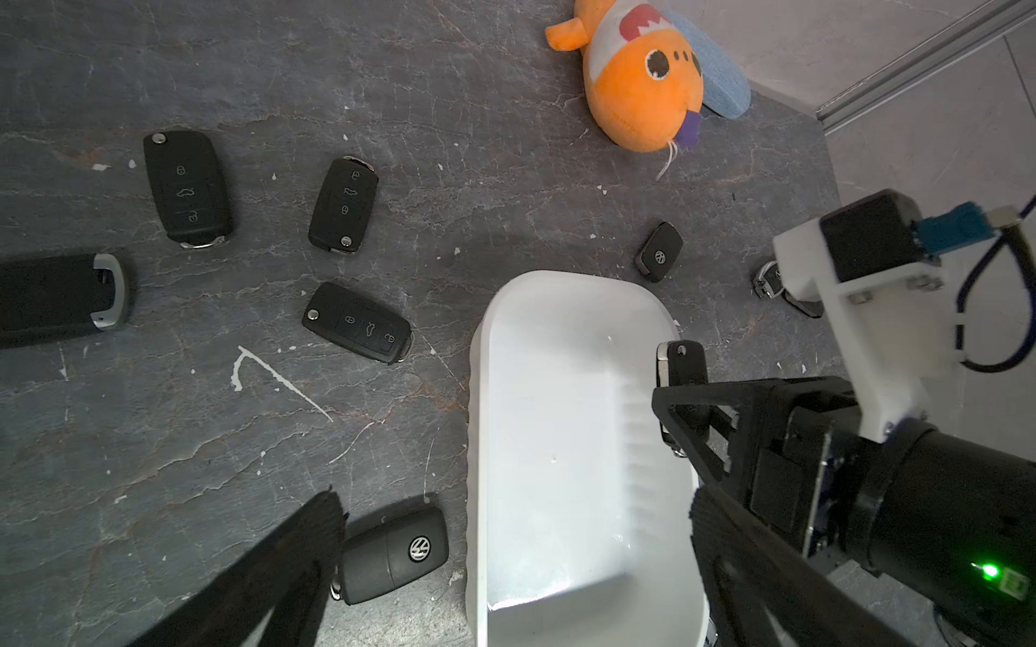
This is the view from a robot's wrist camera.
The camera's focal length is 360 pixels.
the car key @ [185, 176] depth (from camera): 8.5 inches
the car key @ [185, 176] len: 2.7 inches
